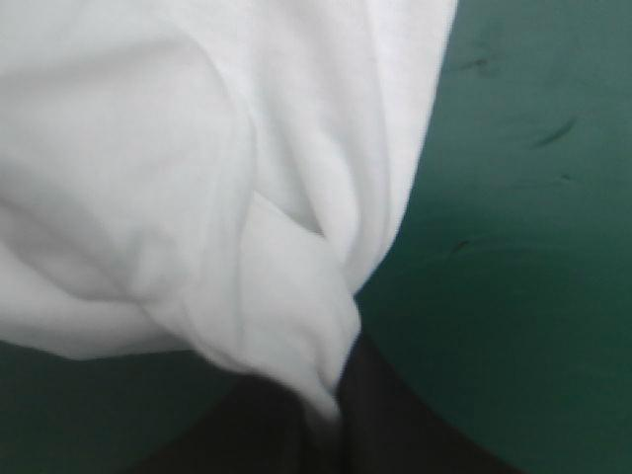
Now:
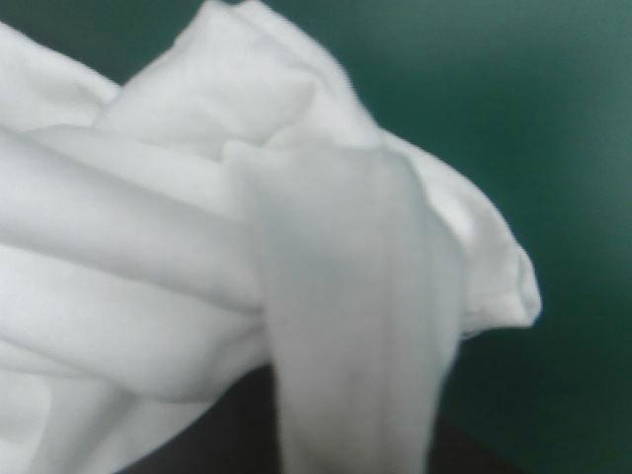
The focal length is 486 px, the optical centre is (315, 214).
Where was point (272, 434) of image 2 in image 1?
on the gripper
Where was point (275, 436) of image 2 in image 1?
on the gripper
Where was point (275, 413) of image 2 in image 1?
on the gripper
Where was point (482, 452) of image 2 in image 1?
on the gripper
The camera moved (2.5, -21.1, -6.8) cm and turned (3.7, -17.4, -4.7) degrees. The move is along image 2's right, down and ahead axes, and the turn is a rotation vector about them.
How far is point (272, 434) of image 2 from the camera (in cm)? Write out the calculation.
Same point in image 1: it moves with the camera, so can't triangulate
Depth ≈ 6.8 cm
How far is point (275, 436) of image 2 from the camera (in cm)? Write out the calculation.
Same point in image 1: it moves with the camera, so can't triangulate
Depth ≈ 6.8 cm
